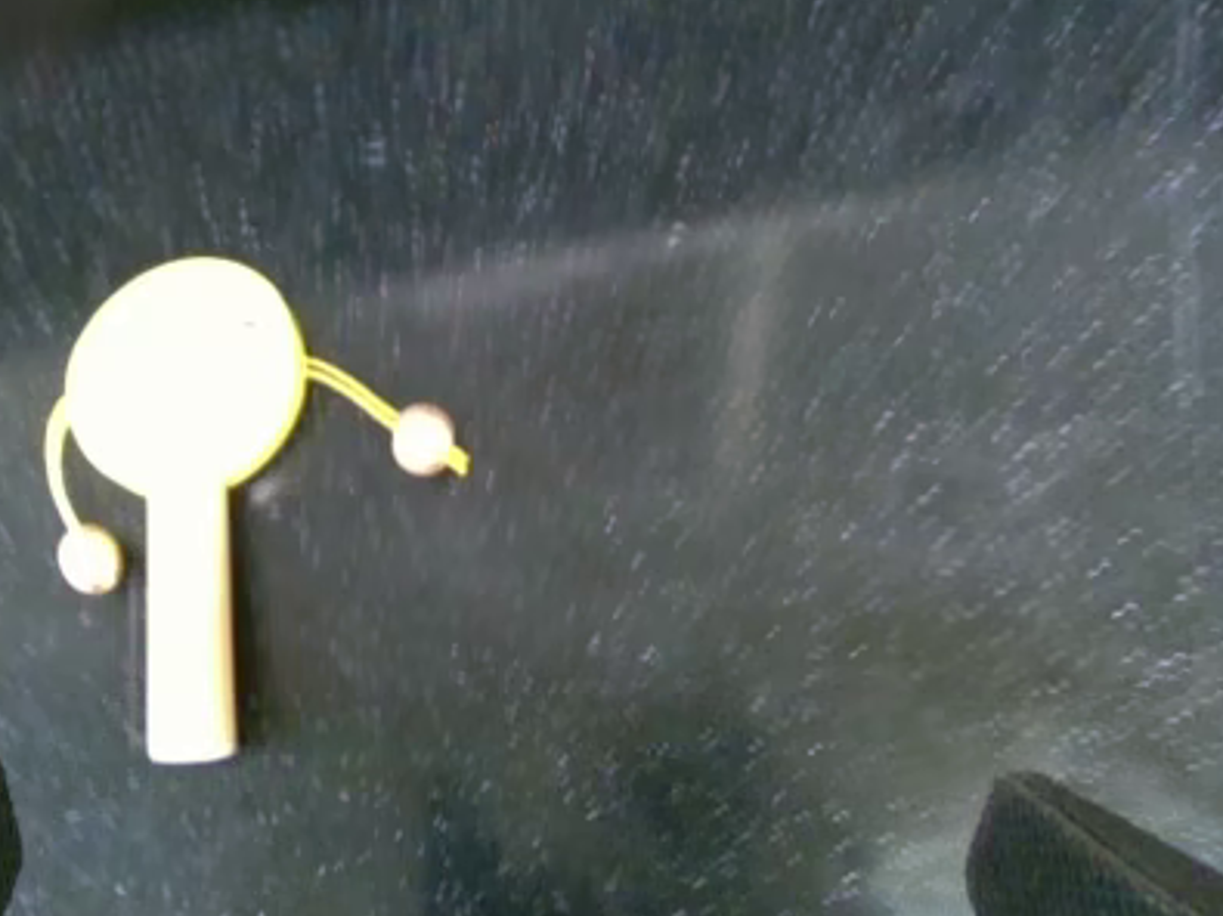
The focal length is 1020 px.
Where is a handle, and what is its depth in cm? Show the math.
Pixel: (193, 676)
Endpoints: (191, 481), (191, 762)
Size in the image = 762 - 481 = 281 px
Physical size ≈ 5.0 cm
Depth = focal length · physical size / size in the image = 1020 · 5.0 / 281 = 18.1 cm
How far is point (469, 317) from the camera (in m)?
0.209
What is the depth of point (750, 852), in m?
0.168
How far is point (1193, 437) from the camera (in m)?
0.177
